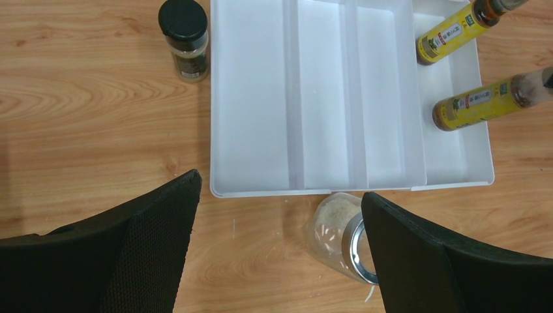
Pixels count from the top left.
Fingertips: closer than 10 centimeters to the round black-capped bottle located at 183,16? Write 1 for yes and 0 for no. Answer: 0
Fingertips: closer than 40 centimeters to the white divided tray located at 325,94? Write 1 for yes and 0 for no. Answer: 1
